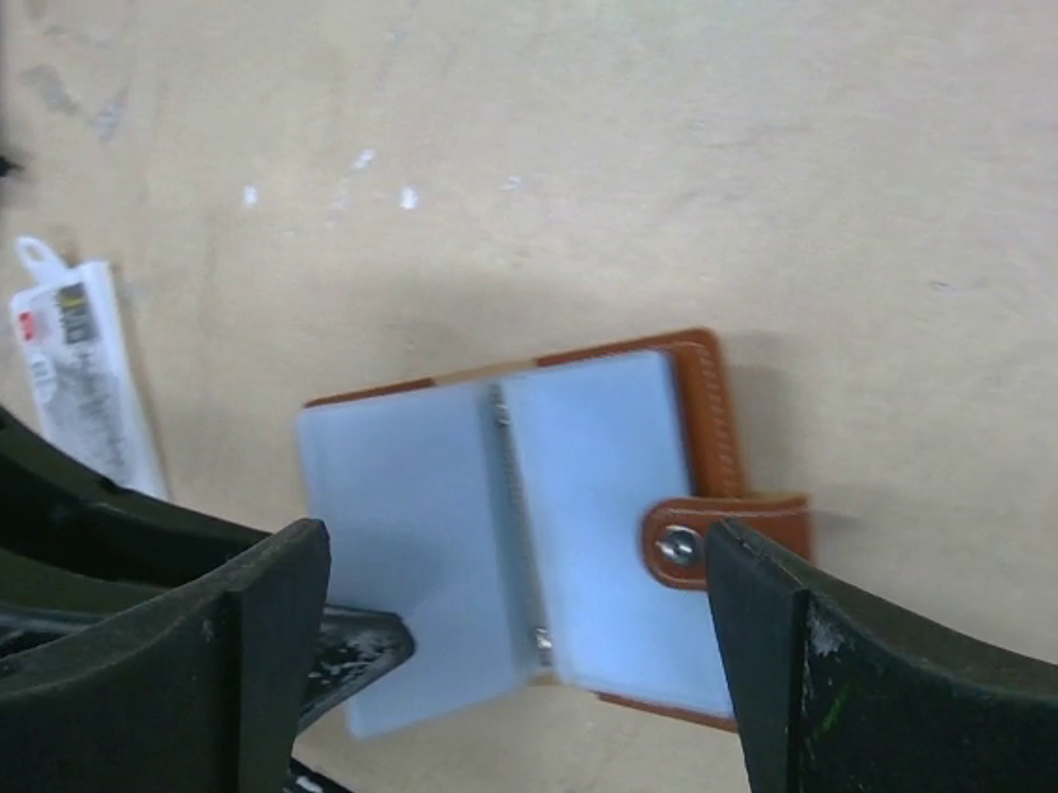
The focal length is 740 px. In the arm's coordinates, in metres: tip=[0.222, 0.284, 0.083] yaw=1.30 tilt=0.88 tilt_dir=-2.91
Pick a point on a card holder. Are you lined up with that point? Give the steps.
Card holder: pixel (560, 484)
Spot straight below the gripper: (613, 492)
Offset right in the picture ≈ -0.016 m
Offset up in the picture ≈ 0.001 m
Picture right, in the arm's axes = (cos(yaw), sin(yaw)) = (cos(1.30), sin(1.30)) = (0.267, 0.964)
Picture up, in the arm's axes = (-sin(yaw), cos(yaw)) = (-0.964, 0.267)
Move = offset right · picture right + offset up · picture up = -0.016 · (0.267, 0.964) + 0.001 · (-0.964, 0.267) = (-0.005, -0.015) m
Target = tip + move = (0.222, 0.284) + (-0.005, -0.015) = (0.217, 0.269) m
Distance to move = √((-0.005)² + (-0.015)²) = 0.016 m
Lined up (within 0.02 m)? 0.016 < 0.02, so yes
